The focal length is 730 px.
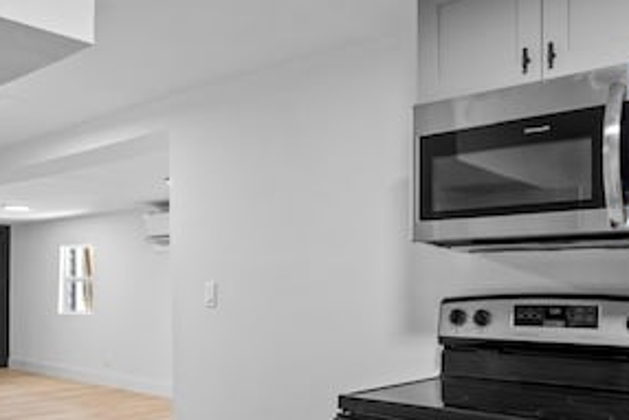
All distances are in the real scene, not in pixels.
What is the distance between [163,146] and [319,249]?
1387mm

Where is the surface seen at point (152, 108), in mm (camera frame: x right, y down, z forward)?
(-809, -495, 3679)

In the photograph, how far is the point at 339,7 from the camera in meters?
2.51

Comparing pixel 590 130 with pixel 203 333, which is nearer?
pixel 590 130

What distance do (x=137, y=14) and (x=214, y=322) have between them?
1367 millimetres

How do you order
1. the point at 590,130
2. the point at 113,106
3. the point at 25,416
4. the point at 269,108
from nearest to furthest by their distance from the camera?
the point at 590,130
the point at 269,108
the point at 113,106
the point at 25,416

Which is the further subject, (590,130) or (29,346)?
(29,346)

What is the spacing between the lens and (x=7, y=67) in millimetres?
1951

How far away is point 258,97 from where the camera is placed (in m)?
3.18

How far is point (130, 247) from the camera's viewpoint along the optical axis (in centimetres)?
850

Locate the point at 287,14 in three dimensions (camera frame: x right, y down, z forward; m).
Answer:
(-0.10, -0.66, 2.58)

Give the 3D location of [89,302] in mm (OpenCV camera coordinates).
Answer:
(-2869, 1180, 9083)

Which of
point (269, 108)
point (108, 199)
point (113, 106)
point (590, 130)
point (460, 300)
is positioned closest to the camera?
point (590, 130)

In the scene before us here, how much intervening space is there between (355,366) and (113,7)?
1.54 metres

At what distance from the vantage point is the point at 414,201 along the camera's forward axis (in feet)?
7.14

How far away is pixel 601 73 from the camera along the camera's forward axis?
5.99 feet

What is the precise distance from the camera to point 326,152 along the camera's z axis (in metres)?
2.91

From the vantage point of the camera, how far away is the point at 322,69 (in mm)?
2954

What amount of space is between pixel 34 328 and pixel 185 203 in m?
7.45

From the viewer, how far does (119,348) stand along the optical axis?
334 inches

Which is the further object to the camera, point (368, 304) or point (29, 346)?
point (29, 346)

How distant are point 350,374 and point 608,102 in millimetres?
1416

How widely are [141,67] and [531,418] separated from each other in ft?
7.36
